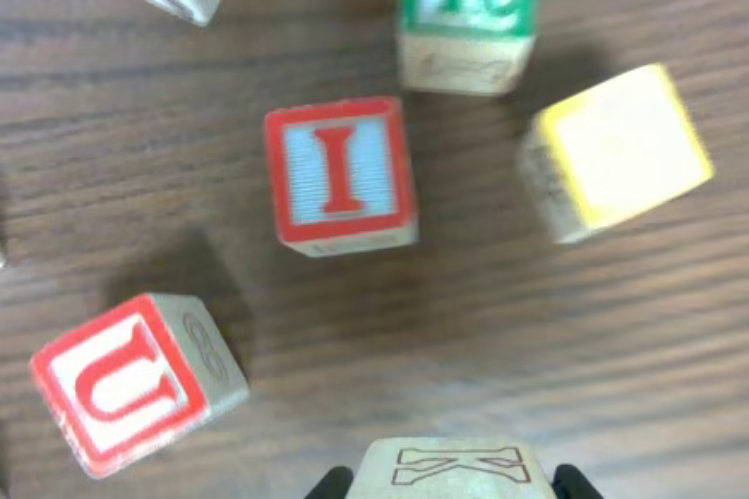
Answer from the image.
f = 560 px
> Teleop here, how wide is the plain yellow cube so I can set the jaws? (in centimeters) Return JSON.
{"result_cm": 3.0}
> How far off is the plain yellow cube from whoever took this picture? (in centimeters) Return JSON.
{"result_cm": 12.7}
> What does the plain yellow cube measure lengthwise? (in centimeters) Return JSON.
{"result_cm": 4.3}
